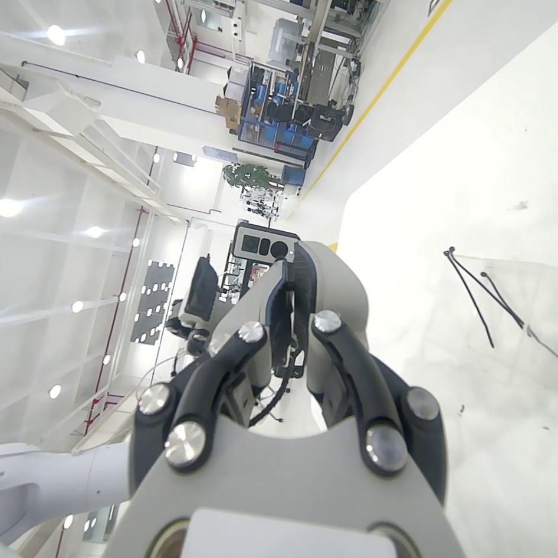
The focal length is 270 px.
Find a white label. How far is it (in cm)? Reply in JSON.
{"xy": [230, 550], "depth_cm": 4.5}
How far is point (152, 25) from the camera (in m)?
5.287
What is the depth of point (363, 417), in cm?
6.3
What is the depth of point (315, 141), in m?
5.079
